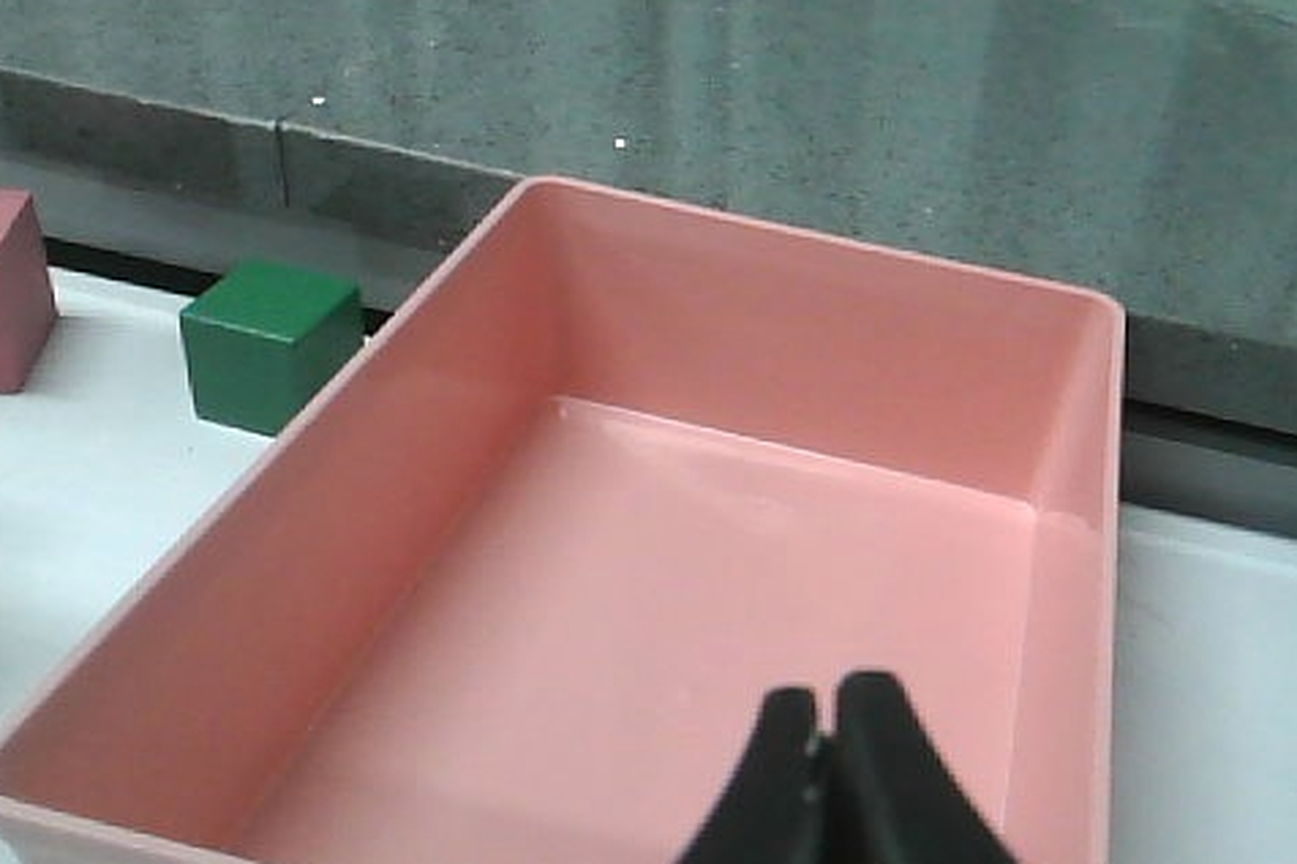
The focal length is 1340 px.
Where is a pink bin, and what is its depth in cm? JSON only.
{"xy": [663, 461], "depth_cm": 55.5}
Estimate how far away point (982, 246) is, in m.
0.554
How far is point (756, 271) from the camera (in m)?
0.528
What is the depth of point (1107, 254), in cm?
56.4
